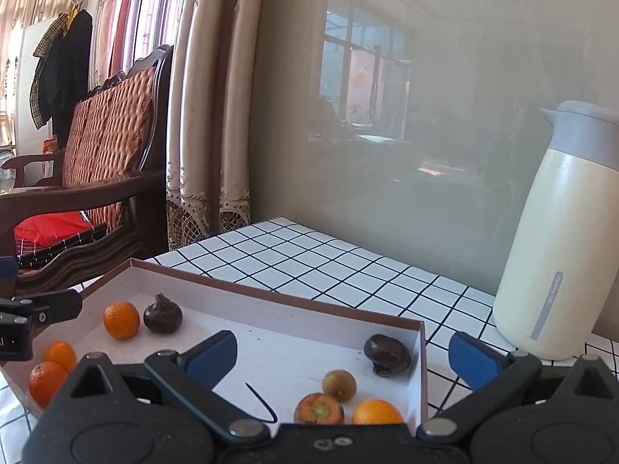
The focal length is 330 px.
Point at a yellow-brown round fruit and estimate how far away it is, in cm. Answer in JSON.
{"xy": [338, 383], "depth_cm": 23.9}
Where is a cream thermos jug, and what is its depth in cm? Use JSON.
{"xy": [565, 254], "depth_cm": 26.7}
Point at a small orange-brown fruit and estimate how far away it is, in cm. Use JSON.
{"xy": [316, 409], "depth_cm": 21.4}
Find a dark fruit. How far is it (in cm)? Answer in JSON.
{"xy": [162, 316], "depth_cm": 28.4}
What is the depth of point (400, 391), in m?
0.265
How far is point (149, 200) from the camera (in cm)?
67.9
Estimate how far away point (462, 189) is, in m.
0.449
